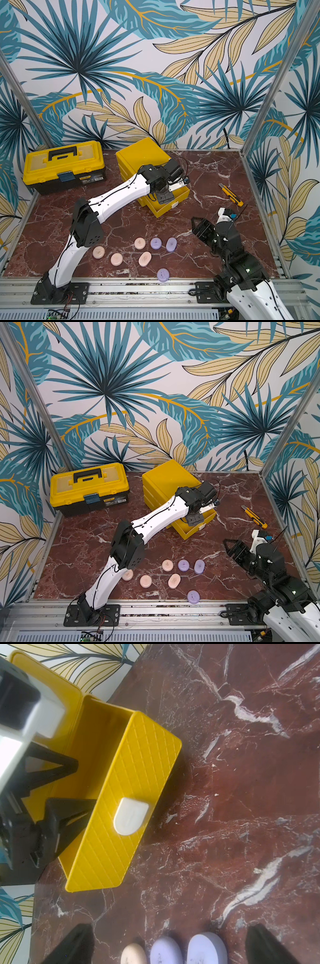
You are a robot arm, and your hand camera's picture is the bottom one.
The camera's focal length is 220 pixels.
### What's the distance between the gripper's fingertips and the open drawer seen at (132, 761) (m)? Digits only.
0.152

